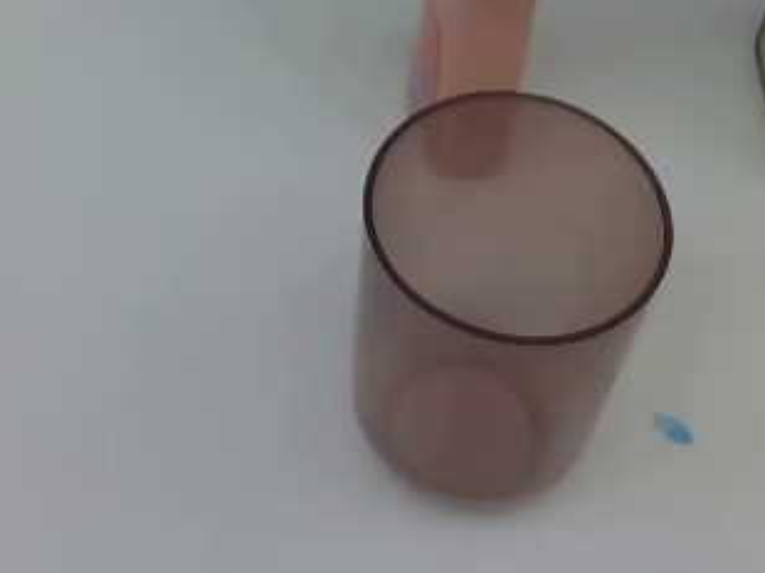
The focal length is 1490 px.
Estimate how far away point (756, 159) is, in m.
0.487
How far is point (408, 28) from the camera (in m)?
0.520
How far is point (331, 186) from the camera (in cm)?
47.4
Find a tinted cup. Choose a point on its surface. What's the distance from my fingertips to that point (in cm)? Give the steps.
Where the fingertips would meet: at (333, 431), depth ≈ 12.4 cm
Tinted cup: at (514, 292), depth ≈ 37.3 cm
Forward = object depth - fingertip depth = 37.3 - 12.4 = 24.9 cm
Right of the fingertips ≈ 5.2 cm
Down from the fingertips ≈ 2.6 cm
Total distance = √(forward² + right² + down²) = √(24.9² + 5.2² + 2.6²) = 25.6 cm
